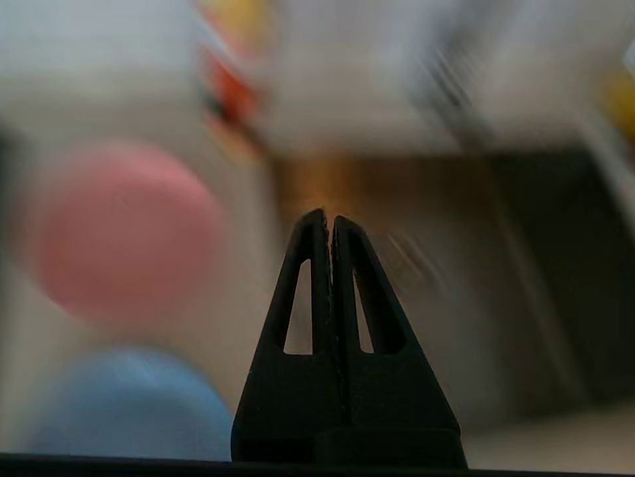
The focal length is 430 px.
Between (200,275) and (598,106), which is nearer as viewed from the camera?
(200,275)

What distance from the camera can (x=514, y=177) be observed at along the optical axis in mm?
640

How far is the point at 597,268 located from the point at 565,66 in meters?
0.287

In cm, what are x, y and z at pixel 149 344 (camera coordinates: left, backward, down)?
(16.8, -41.7, 10.6)

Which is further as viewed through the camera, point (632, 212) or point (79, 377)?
point (632, 212)

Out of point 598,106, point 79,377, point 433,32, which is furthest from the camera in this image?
point 598,106

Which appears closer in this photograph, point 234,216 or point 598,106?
point 234,216

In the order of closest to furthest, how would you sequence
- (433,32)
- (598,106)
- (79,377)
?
1. (79,377)
2. (433,32)
3. (598,106)

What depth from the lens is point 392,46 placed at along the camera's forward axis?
1.774 feet

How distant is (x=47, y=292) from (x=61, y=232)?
7.1 centimetres

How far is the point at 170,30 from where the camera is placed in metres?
0.452

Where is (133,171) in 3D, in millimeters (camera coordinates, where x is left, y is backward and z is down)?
(217, -492, -78)

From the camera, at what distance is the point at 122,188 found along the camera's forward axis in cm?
48.6

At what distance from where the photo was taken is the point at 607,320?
549mm

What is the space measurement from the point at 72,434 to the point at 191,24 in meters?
0.423

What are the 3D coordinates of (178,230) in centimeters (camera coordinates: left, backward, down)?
(15.9, -48.4, -0.9)

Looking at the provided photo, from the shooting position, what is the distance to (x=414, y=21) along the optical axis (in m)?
0.515

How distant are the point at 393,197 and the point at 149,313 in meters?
0.336

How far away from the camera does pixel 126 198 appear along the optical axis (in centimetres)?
48.6

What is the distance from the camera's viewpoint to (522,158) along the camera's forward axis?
2.168 ft

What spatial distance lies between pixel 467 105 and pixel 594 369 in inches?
14.49

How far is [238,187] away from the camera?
0.520 metres

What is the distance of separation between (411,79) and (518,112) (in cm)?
19.2
